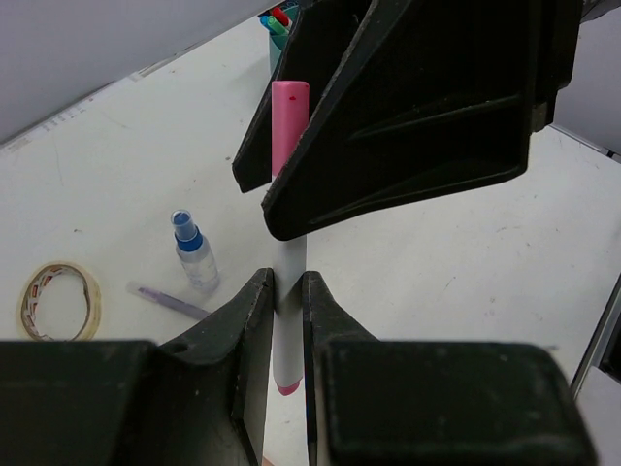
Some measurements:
Which is closer to where the photo was taken from, the small blue-capped bottle at (194,252) or the spot at pixel (207,117)? Answer in a sentence.
=> Of the small blue-capped bottle at (194,252) and the spot at pixel (207,117), the camera is closer to the small blue-capped bottle at (194,252).
In three-dimensional space, how far apart are the pink-capped pen at (287,121) and the small blue-capped bottle at (194,252)? Answer in a sentence.
=> The straight-line distance between the pink-capped pen at (287,121) and the small blue-capped bottle at (194,252) is 0.256 meters.
What's the depth to the purple pen at (165,301)? Answer in a sentence.
=> The distance from the camera to the purple pen at (165,301) is 0.409 meters.
Depth estimate for the spot at pixel (259,389), please. Answer in a sentence.
=> The distance between the camera and the spot at pixel (259,389) comes out to 0.099 meters.
From the camera's point of view, which is nearer: the spot at pixel (532,336) or the pink-capped pen at (287,121)? Answer in a sentence.
=> In the comparison between the spot at pixel (532,336) and the pink-capped pen at (287,121), the closer to the camera is the pink-capped pen at (287,121).
